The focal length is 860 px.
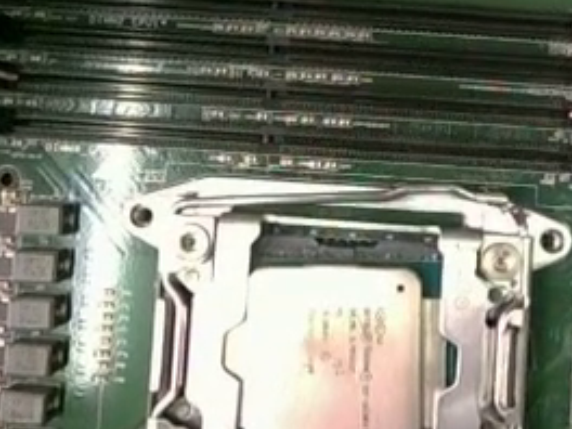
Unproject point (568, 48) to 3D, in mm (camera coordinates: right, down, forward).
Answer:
(65, -38, 189)

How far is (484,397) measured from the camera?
19.1cm

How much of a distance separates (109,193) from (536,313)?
0.10 metres

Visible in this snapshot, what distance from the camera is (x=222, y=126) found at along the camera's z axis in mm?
197

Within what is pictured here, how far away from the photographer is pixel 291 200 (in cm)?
19.4

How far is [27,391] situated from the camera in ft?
0.66

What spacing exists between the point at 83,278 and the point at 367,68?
0.08m

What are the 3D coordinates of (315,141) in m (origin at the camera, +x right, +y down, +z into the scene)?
(0.007, -0.017, 0.197)

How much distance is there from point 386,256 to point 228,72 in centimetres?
5.5

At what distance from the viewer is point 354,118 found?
0.20 meters

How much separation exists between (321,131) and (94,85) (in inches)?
2.10

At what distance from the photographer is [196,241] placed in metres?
0.20

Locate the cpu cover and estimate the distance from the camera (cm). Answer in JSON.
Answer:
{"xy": [486, 323], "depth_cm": 19.1}

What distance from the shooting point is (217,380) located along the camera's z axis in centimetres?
19.5

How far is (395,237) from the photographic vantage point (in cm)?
19.5
